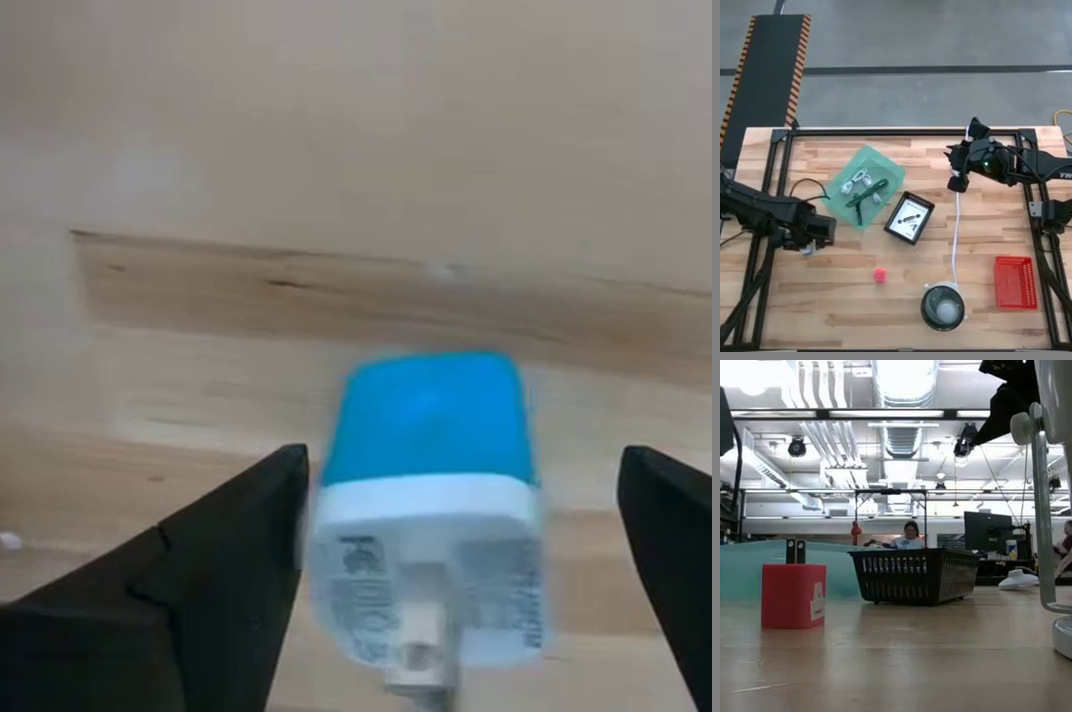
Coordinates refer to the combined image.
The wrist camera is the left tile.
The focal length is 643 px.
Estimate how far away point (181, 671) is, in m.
0.060
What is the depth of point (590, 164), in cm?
9.5
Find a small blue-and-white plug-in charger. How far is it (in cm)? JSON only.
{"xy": [426, 515], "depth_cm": 8.0}
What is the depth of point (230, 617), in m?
0.071
